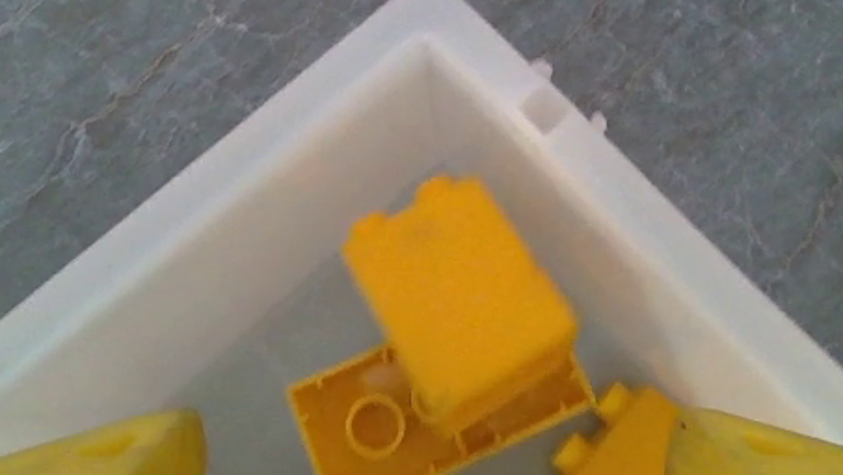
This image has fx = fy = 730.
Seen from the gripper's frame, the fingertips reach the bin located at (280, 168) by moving 1 inch left, 1 inch up and 2 inches forward.
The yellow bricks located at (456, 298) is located 2 inches from the end effector's fingertips.
